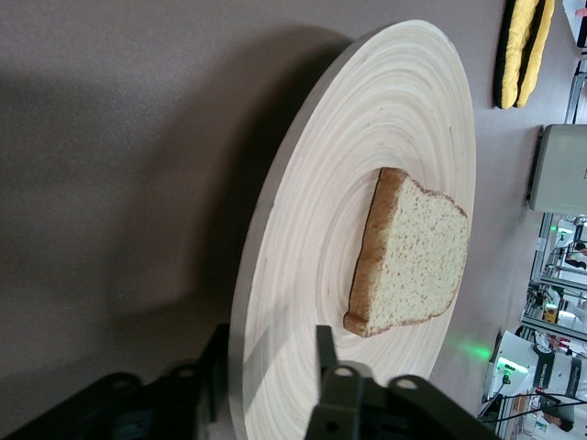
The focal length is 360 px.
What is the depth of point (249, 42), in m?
0.161
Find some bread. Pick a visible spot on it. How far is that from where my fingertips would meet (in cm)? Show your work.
Where the fingertips would meet: pixel (274, 358), depth ~ 16.4 cm
Bread: pixel (412, 258), depth ~ 26.9 cm
Forward = object depth - fingertip depth = 26.9 - 16.4 = 10.5 cm
Right of the fingertips ~ 9.8 cm
Down from the fingertips ~ -3.6 cm
Distance = sqrt(forward**2 + right**2 + down**2) = sqrt(10.5**2 + 9.8**2 + (-3.6)**2) = 14.8 cm
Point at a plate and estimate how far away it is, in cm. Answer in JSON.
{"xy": [368, 118], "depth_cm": 20.6}
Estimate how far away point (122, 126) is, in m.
0.125
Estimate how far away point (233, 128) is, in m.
0.163
